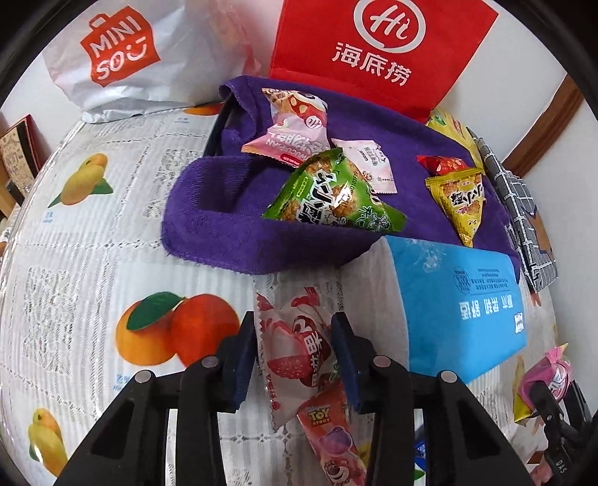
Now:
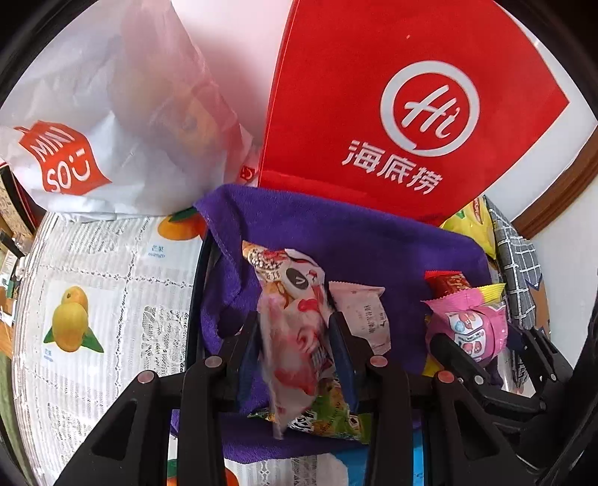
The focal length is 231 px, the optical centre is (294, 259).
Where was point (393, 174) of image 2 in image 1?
[372, 68]
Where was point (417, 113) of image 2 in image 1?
[380, 22]
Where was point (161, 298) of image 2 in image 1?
[183, 143]
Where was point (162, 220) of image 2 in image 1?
[186, 109]
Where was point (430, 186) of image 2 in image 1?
[403, 78]
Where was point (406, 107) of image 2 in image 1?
[371, 18]
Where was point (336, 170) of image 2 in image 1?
[328, 65]
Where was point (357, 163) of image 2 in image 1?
[343, 59]
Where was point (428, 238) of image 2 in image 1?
[414, 130]
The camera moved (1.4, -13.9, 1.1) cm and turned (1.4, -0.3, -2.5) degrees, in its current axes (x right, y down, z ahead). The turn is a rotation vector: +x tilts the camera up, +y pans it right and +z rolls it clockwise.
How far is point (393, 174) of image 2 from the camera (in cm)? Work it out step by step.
In image 1: (372, 68)
Lens distortion: too large to triangulate
Depth ≈ 18.0 cm
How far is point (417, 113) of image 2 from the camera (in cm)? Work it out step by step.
In image 1: (380, 22)
Lens distortion: too large to triangulate
Depth ≈ 12.3 cm
